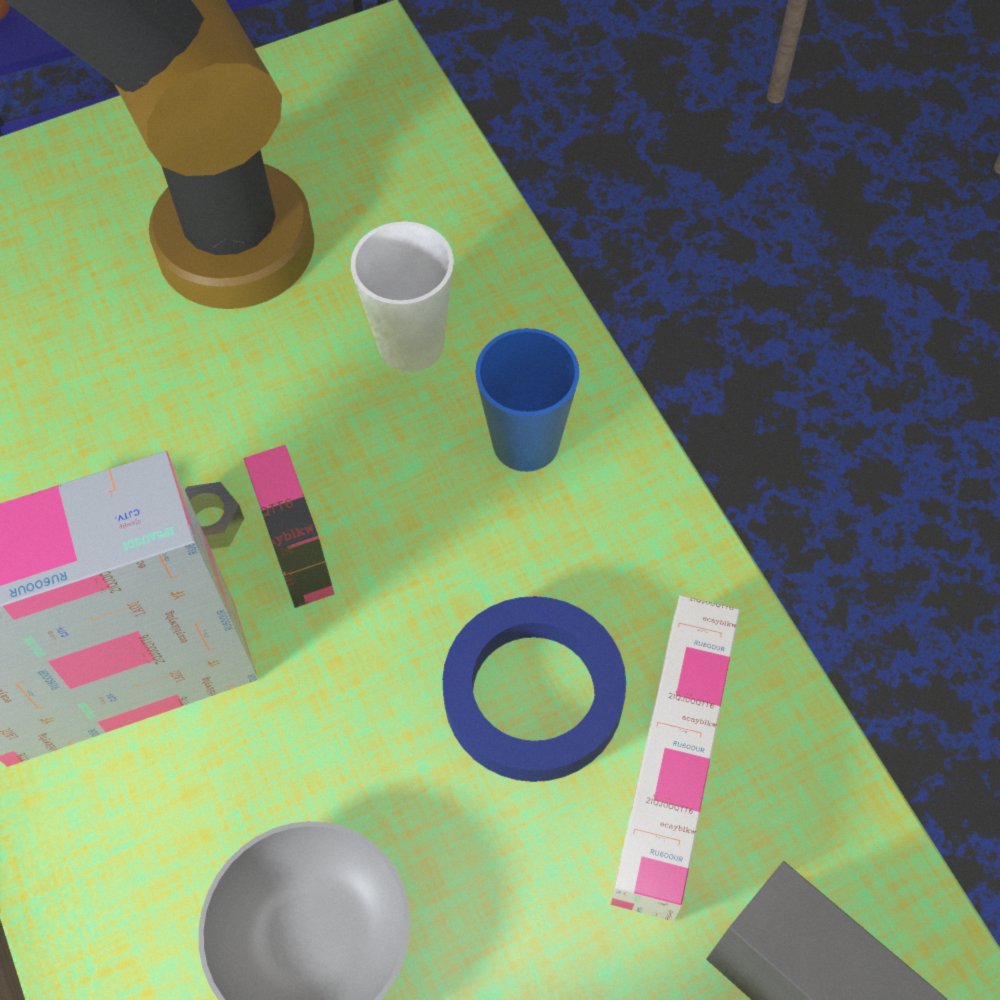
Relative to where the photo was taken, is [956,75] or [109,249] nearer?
[109,249]

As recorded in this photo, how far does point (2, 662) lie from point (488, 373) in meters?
0.347

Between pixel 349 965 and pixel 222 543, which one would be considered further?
pixel 222 543

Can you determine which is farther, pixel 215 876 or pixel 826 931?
pixel 215 876

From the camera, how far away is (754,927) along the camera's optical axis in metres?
0.702

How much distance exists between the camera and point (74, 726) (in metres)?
0.827

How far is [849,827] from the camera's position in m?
0.821

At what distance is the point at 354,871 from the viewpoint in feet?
2.627

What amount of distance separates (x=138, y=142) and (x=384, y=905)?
2.055 feet

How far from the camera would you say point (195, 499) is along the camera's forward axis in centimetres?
90.9

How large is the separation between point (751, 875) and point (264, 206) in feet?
1.811

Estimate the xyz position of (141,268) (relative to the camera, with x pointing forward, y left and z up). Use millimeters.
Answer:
(1019, 266, 172)

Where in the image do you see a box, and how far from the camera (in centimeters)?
(290, 525), 82.0 centimeters

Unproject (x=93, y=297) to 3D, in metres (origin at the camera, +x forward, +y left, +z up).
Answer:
(1.007, 0.298, 0.148)

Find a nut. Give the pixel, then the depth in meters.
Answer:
(220, 500), 0.911 meters

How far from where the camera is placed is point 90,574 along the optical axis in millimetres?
684

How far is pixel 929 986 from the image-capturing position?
2.258ft

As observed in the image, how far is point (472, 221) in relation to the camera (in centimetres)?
103.8

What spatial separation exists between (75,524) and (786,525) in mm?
1344
